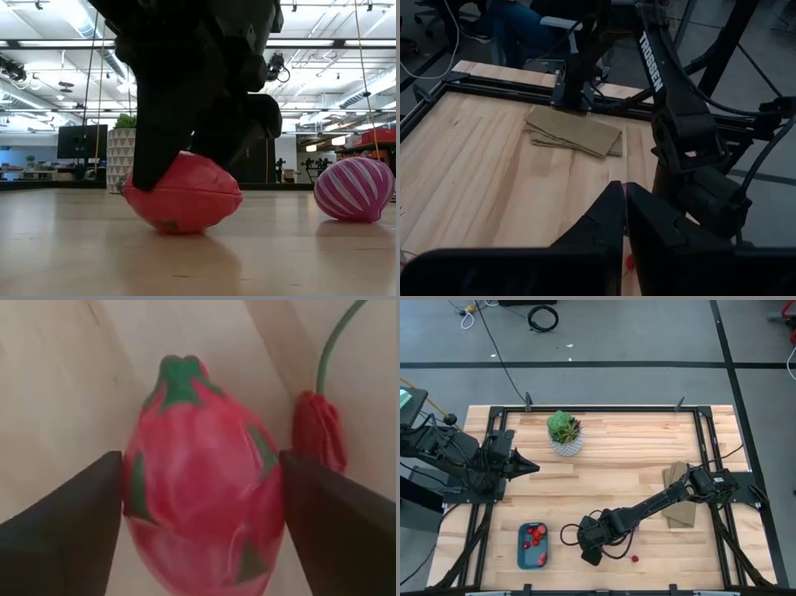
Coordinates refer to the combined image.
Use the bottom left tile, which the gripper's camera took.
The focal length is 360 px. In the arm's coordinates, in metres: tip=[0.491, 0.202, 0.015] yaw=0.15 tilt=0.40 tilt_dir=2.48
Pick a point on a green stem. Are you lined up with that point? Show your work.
Green stem: pixel (323, 369)
Where the gripper would land: (204, 463)
Offset right in the image: about 0.036 m
Offset up in the image: about 0.029 m
Image right, in the arm's axes = (cos(yaw), sin(yaw)) = (cos(0.15), sin(0.15)) = (0.989, 0.149)
Image up, in the arm's axes = (-sin(yaw), cos(yaw)) = (-0.149, 0.989)
Move = offset right * image right + offset up * image up = 0.036 * (0.989, 0.149) + 0.029 * (-0.149, 0.989) = (0.031, 0.034) m
New position = tip + move = (0.491, 0.202) + (0.031, 0.034) = (0.522, 0.236) m
Length of the move = sqrt(0.031^2 + 0.034^2) = 0.046 m
Lined up (within 0.02 m)? 0.046 >= 0.02, so no
